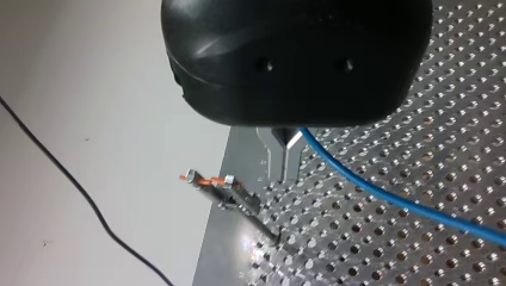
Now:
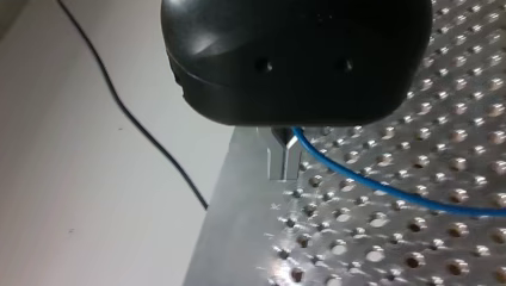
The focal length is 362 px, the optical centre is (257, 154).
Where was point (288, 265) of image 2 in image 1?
out of view
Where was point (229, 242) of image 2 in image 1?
out of view
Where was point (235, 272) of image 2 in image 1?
out of view
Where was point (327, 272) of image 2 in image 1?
out of view
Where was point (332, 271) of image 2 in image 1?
out of view
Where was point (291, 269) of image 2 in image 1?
out of view
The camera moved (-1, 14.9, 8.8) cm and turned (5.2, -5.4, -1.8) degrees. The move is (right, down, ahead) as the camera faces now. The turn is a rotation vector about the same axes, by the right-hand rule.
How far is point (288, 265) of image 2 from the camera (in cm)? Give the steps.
In image 1: out of view, so can't triangulate
Depth ~ 21.5 cm
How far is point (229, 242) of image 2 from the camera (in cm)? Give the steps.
In image 1: out of view, so can't triangulate
Depth ~ 23.4 cm
